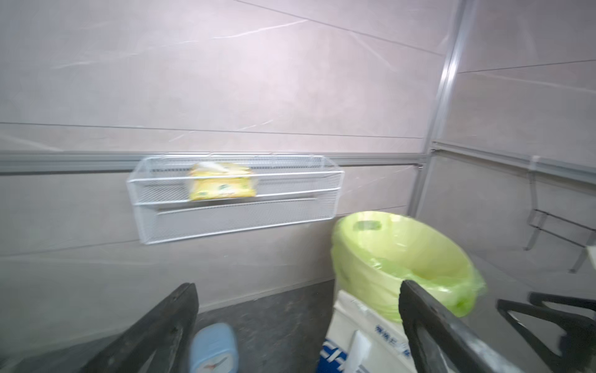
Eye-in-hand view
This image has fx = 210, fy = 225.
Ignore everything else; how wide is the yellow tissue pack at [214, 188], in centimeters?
Somewhere near 7.1cm.

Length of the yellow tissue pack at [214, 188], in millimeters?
About 121mm, I think.

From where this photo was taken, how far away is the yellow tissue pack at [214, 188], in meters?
Around 0.407m.

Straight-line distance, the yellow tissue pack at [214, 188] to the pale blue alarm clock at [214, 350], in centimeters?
It comes to 31.0cm.

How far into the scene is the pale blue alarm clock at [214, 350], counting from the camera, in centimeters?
Its depth is about 42.5cm.

